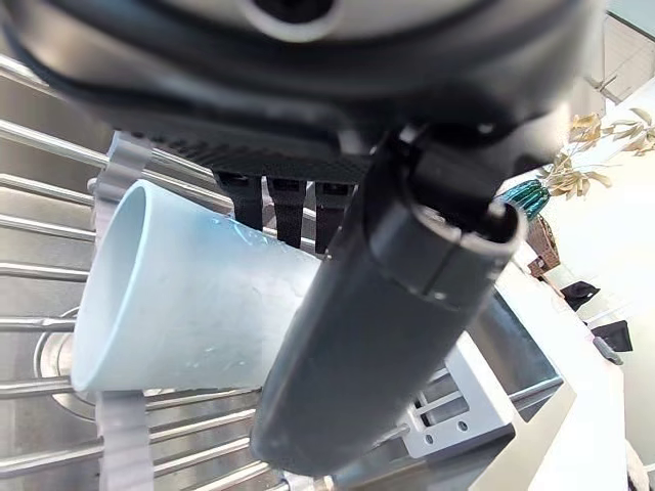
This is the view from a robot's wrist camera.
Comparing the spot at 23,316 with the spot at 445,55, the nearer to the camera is the spot at 445,55.
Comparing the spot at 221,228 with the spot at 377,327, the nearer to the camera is the spot at 377,327.
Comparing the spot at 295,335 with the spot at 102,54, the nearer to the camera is the spot at 102,54.
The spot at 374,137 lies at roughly 0.05 m from the camera.
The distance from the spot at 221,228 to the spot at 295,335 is 0.06 m.
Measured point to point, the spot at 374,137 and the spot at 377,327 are 0.04 m apart.
